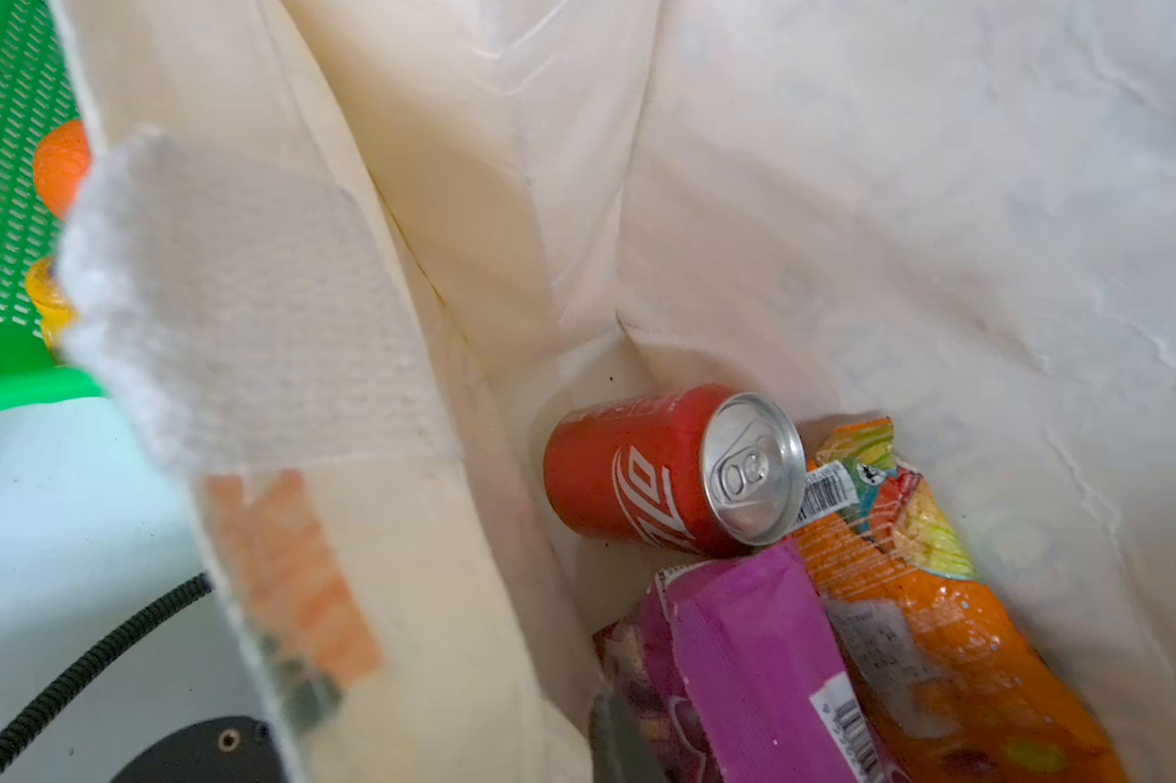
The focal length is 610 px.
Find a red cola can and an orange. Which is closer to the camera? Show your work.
Red cola can: at (679, 472), depth ~ 20.4 cm
Orange: at (62, 155), depth ~ 35.8 cm
Comparison: 20.4 < 35.8
Answer: red cola can
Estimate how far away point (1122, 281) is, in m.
0.138
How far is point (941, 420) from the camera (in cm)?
20.1
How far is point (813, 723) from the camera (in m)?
0.161
